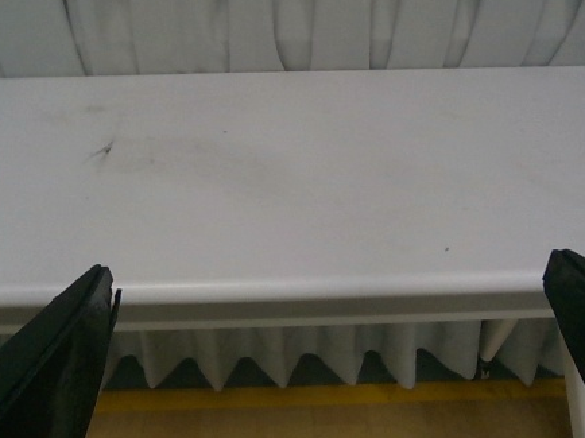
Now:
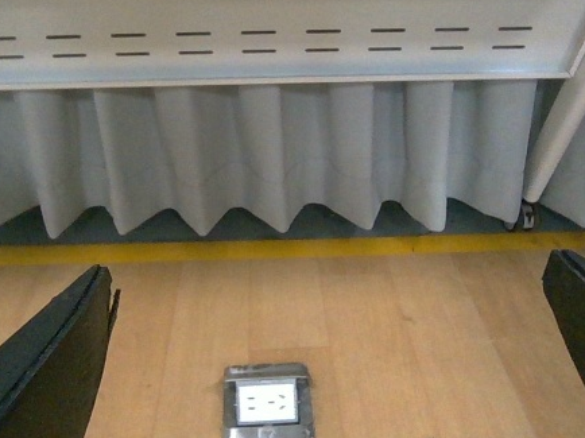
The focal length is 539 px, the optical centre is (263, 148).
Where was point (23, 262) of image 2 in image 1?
hidden
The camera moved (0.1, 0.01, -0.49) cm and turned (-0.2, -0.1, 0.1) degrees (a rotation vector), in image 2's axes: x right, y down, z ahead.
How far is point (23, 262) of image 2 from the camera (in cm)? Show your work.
In image 1: hidden, so can't triangulate
Estimated depth ~ 94.3 cm
